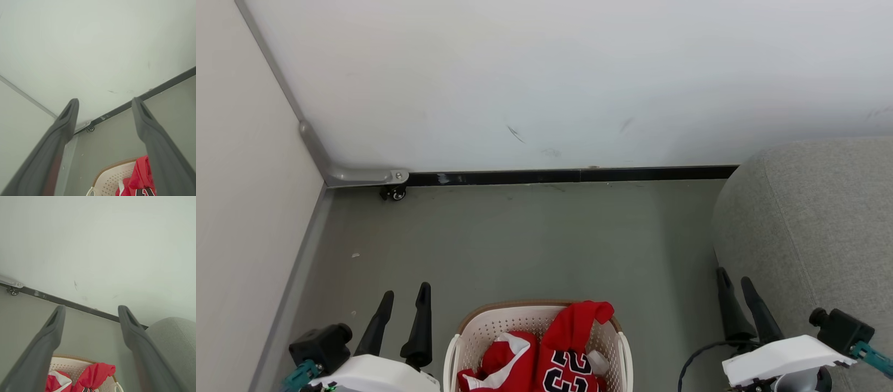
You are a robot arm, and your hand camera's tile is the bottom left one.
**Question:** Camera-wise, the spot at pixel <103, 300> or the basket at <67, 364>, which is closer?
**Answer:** The basket at <67, 364>.

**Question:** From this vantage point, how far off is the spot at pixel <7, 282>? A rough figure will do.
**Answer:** 72 cm.

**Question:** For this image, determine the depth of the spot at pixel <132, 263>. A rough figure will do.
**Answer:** 76 cm.

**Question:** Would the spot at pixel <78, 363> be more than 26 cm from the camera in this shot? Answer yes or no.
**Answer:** Yes.

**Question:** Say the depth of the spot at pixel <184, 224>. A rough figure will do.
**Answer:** 66 cm.

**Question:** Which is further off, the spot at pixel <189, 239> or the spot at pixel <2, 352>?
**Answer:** The spot at pixel <189, 239>.

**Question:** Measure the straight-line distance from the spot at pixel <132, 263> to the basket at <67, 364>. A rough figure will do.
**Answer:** 61 cm.

